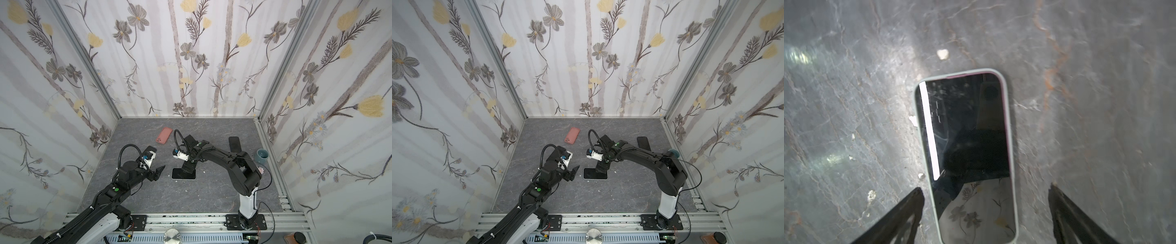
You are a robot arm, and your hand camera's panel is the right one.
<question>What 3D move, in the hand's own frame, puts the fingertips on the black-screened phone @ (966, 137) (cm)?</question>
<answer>1.4 cm left, 2.1 cm up and 3.5 cm forward.</answer>
